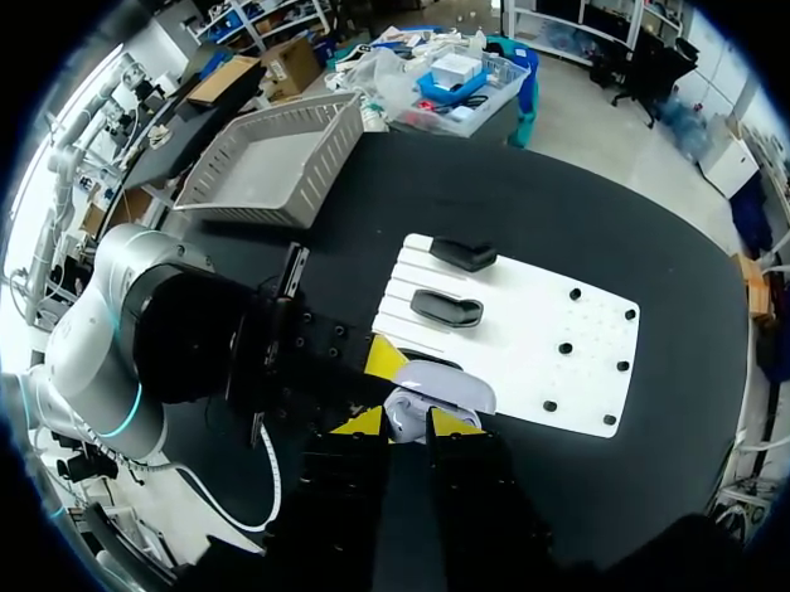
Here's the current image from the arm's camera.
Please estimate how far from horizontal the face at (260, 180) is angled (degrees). 0
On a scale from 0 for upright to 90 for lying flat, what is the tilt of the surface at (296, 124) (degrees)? 7
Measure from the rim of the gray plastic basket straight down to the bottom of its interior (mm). 79
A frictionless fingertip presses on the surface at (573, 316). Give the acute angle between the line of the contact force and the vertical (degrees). 0
